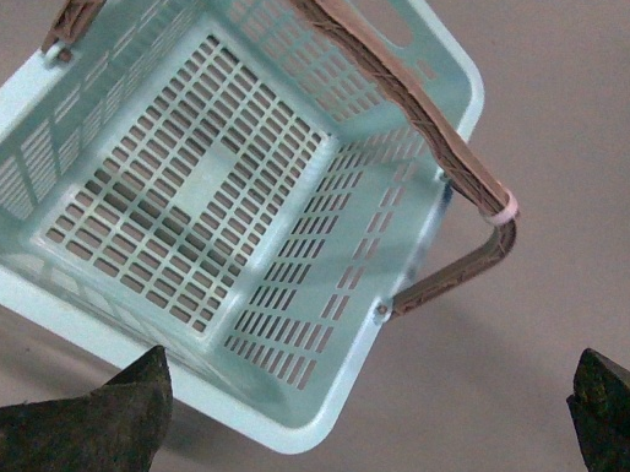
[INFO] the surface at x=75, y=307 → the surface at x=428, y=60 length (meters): 0.36
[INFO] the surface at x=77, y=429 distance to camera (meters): 0.07
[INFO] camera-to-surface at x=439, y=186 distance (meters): 0.39
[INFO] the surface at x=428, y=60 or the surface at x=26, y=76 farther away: surface at x=428, y=60
